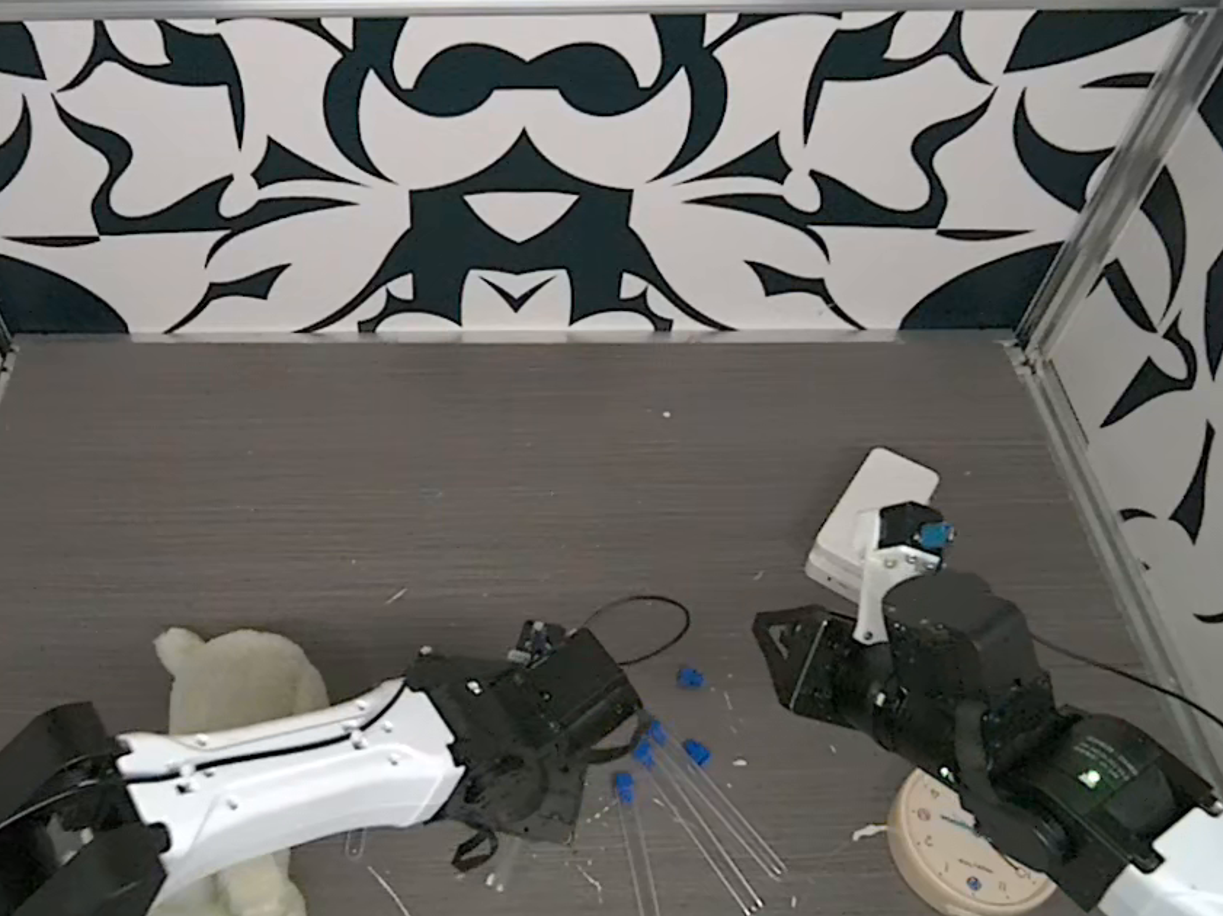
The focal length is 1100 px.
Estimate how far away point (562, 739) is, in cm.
64.7
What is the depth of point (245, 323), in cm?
126.1
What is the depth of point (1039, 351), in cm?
127.6
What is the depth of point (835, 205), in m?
1.148
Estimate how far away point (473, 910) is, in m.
0.851
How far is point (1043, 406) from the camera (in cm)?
122.4
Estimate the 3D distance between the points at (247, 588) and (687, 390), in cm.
54.2
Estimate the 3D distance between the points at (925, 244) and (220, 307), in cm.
77.4
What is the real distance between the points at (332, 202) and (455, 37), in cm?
22.4
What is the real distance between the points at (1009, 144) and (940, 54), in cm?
14.4
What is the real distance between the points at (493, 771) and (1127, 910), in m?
0.307
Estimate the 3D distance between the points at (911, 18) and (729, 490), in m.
0.460
